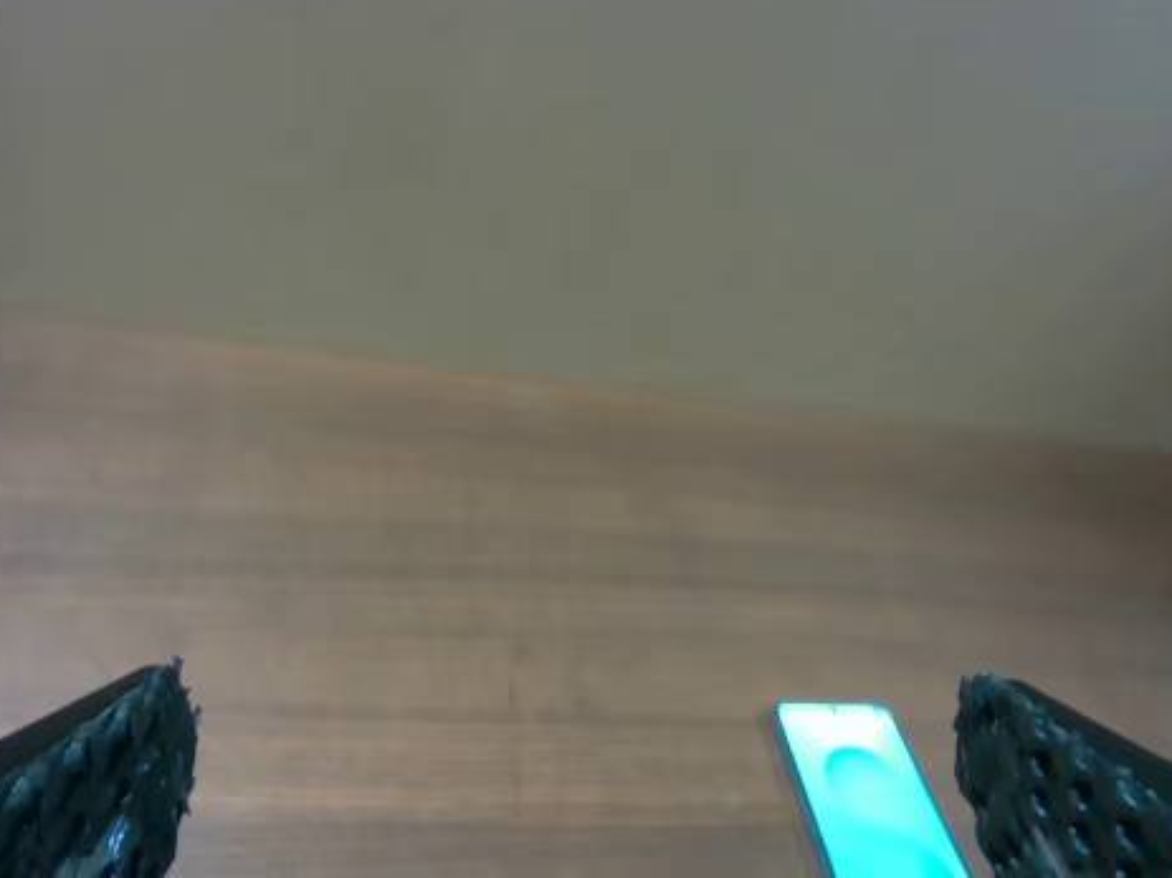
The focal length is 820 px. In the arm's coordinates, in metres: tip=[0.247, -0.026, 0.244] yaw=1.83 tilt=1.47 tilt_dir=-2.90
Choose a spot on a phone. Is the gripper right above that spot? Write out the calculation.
Phone: pixel (869, 798)
Where the gripper would land: below the picture
Gap right in the picture ≈ 0.193 m
Gap up in the picture ≈ 0.181 m
Picture right, in the arm's axes = (cos(yaw), sin(yaw)) = (cos(1.83), sin(1.83)) = (-0.256, 0.967)
Picture up, in the arm's axes = (-sin(yaw), cos(yaw)) = (-0.967, -0.256)
Move = gap right × picture right + gap up × picture up = 0.193 × (-0.256, 0.967) + 0.181 × (-0.967, -0.256) = (-0.224, 0.140) m
New position = tip + move = (0.247, -0.026) + (-0.224, 0.140) = (0.023, 0.114) m
Distance to move = √((-0.224)² + 0.140²) = 0.264 m
Lined up (within 0.02 m)? 0.264 ≥ 0.02, so no
